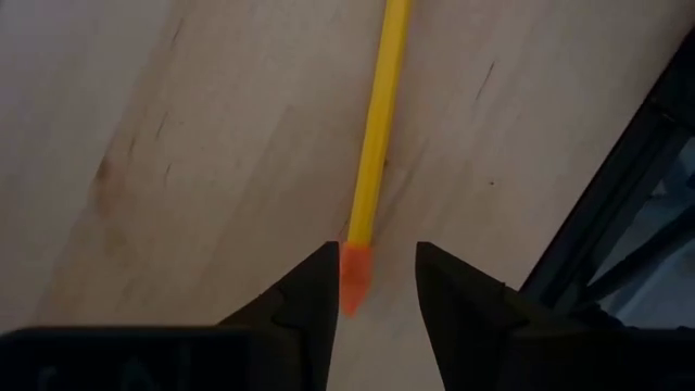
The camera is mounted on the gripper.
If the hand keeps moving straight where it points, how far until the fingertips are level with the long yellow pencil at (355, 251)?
1.4 cm
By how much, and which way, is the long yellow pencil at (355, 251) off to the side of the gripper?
0.8 cm left
